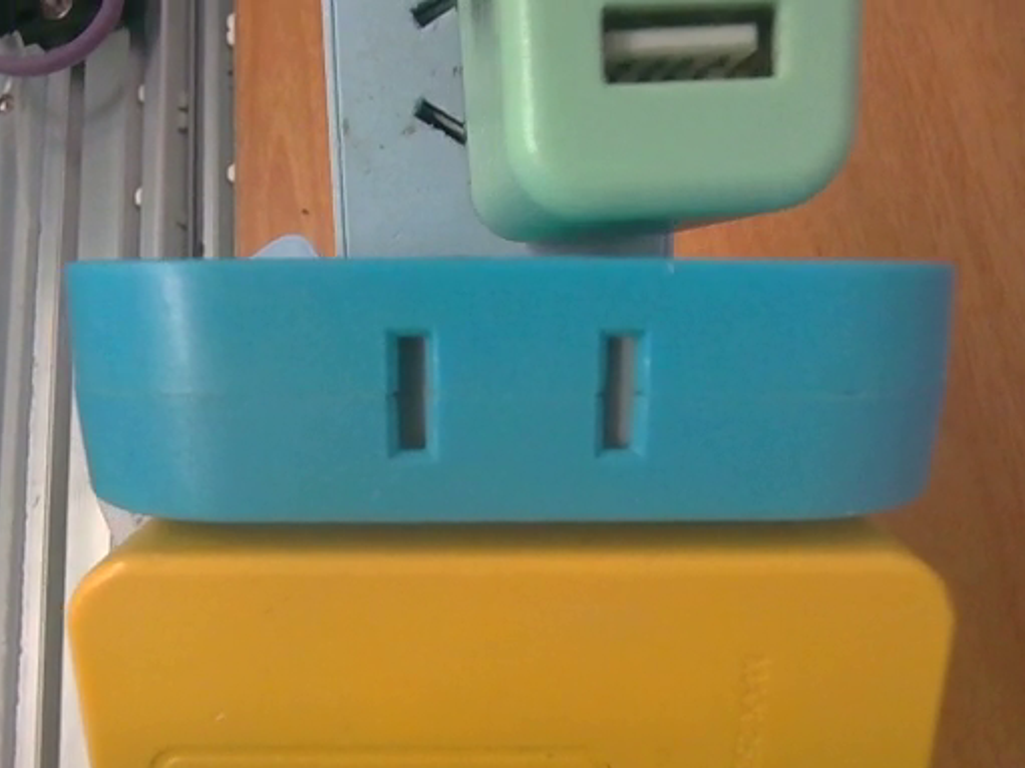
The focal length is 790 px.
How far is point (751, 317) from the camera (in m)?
0.048
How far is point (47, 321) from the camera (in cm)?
32.1
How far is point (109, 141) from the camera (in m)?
0.333
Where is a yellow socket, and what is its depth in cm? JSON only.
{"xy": [514, 682], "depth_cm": 5.4}
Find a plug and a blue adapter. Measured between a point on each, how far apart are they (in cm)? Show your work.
Plug: pixel (664, 101), depth: about 5.3 cm
Blue adapter: pixel (504, 392), depth: about 4.9 cm
Offset in the image plane: about 2.3 cm
Depth offset = 5.3 - 4.9 = 0.4 cm
Straight-line distance = sqrt(offset in the image plane^2 + depth offset^2) = sqrt(2.3^2 + 0.4^2) = 2.3 cm
